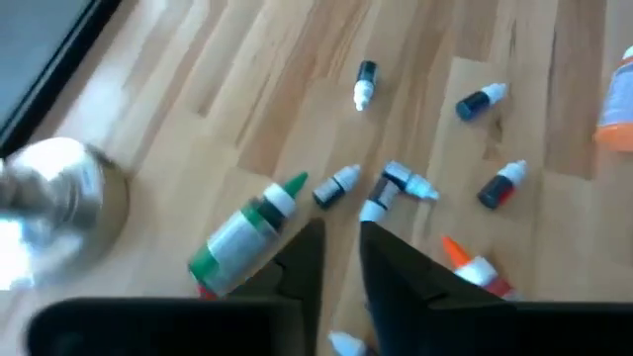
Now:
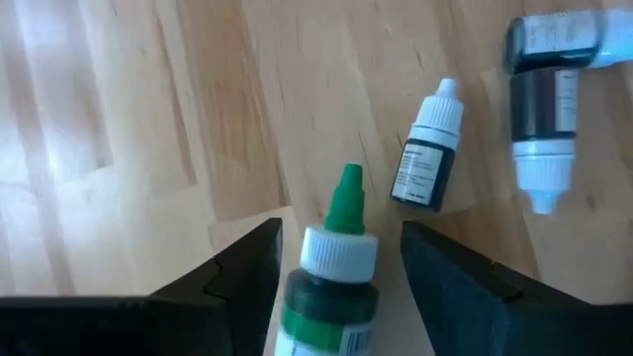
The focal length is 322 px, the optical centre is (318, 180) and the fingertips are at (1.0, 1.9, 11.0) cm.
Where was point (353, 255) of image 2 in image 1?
[285, 200]
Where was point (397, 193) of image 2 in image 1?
[315, 192]
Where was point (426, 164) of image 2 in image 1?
[332, 189]
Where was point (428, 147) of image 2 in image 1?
[336, 183]
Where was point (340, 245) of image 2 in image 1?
[283, 195]
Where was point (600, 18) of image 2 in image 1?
[412, 173]
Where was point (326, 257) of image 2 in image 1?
[275, 195]
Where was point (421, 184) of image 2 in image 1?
[326, 194]
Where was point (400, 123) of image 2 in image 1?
[334, 171]
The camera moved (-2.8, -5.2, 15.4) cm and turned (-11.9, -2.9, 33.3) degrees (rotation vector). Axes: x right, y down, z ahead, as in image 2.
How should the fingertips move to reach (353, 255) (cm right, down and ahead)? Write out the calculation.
In image 1: (285, 200)
Lens distortion: small
Without the rotation = (285, 200) rotated by (11.9, 2.9, -33.3) degrees = (298, 147)
Shift in y = 147 - 255 = -108 px
Pixels from centre = 147 - 180 = -33 px
Depth = (focal length × move down - pixels from centre × move ahead) / shift = (322 × (-5.2) - (-33) × 15.4) / (-108) = (-1674.4 - (-508.2)) / (-108) = -1166.2 / (-108) = 10.8 cm
Right of the camera = (x - centre x) × depth / focal length = (353 - 318) × 10.8 / 322 = 1.2 cm
Down from the camera = (y - centre y) × depth / focal length = (255 - 180) × 10.8 / 322 = 2.5 cm
Offset = (right, down, depth) - fingertips = (1.2, 2.5, 10.8) - (1.0, 1.9, 11.0) = (0.2, 0.6, -0.2) cm
Would the fingertips close on that exact spot? yes
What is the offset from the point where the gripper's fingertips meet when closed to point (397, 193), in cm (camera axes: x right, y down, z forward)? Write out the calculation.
In image 1: (315, 192)
Lens distortion: small
Without the rotation = (315, 192) rotated by (11.9, 2.9, -33.3) degrees = (319, 123)
Shift in x = 319 - 397 = -78 px
Pixels from centre = 319 - 318 = 1 px
Depth = (focal length × move right - pixels from centre × move ahead) / shift = (322 × (-2.8) - 1 × 15.4) / (-78) = (-901.6 - 15.4) / (-78) = -917 / (-78) = 11.8 cm
Right of the camera = (x - centre x) × depth / focal length = (397 - 318) × 11.8 / 322 = 2.9 cm
Down from the camera = (y - centre y) × depth / focal length = (193 - 180) × 11.8 / 322 = 0.5 cm
Offset = (right, down, depth) - fingertips = (2.9, 0.5, 11.8) - (1.0, 1.9, 11.0) = (1.9, -1.4, 0.8) cm
Would the fingertips close on that exact spot? maybe
